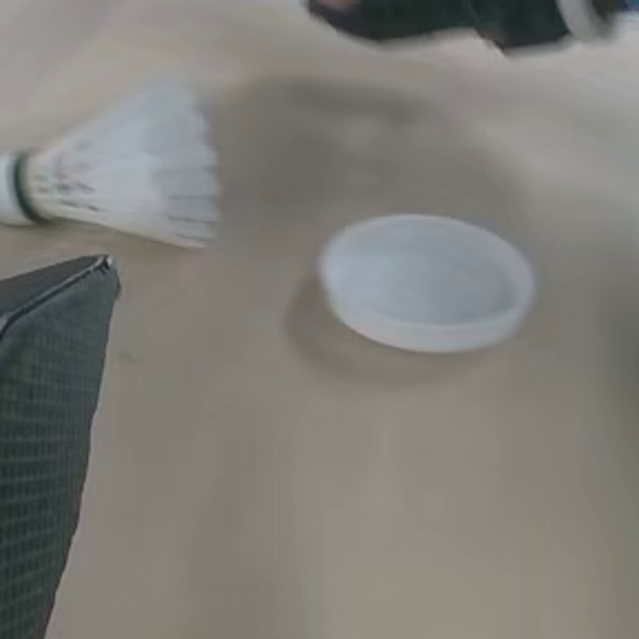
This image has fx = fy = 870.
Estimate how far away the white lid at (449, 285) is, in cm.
29.8
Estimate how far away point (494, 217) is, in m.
0.35
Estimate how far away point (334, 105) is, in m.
0.43
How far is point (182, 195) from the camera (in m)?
0.31
